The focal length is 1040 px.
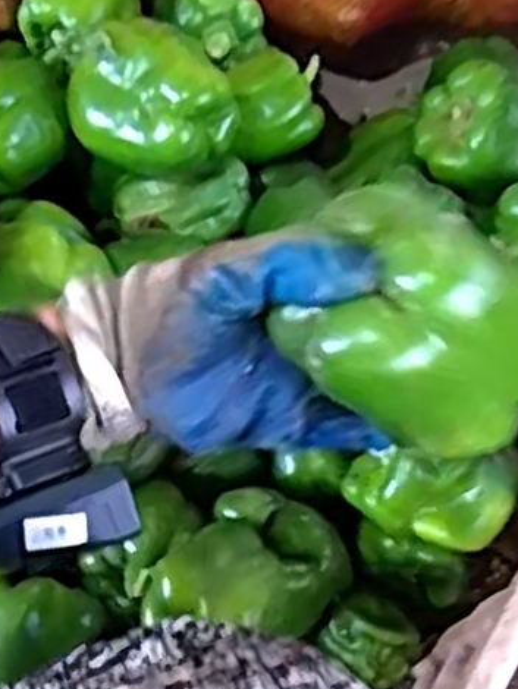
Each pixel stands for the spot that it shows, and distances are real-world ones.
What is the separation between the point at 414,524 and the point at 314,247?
30.3 cm

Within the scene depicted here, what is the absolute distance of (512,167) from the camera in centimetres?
72.8

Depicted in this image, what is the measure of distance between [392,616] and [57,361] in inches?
14.81

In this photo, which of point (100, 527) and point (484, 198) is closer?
point (100, 527)

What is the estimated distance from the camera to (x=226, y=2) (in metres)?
0.754

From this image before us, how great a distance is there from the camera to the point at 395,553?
2.231ft

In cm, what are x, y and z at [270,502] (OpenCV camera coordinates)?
(0.7, 10.3, 66.5)

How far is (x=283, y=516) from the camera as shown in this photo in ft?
2.147

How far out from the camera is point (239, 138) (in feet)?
2.355

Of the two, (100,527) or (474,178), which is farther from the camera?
(474,178)

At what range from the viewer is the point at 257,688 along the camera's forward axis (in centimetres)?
26.7

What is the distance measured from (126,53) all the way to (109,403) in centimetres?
34.7

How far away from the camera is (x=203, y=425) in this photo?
432 mm

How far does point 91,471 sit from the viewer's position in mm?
409

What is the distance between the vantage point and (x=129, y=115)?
67.5cm

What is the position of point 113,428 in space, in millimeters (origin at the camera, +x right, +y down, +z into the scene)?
(-58, 34, 412)

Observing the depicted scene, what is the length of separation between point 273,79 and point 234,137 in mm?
54

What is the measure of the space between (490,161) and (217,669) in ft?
1.729

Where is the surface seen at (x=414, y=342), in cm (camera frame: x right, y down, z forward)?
(5.6, 0.0, 38.4)

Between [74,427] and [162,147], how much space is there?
0.305 m
